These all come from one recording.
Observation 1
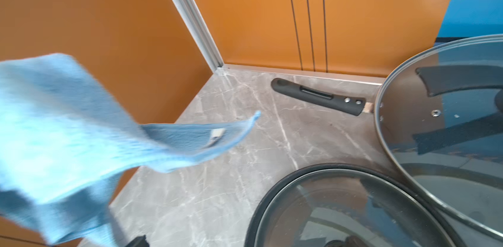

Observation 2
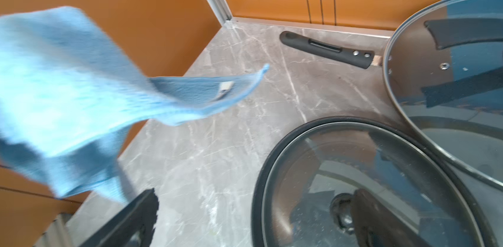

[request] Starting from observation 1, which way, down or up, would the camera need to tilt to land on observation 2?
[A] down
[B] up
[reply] [A] down
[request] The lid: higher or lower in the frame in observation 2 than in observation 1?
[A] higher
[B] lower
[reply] [A] higher
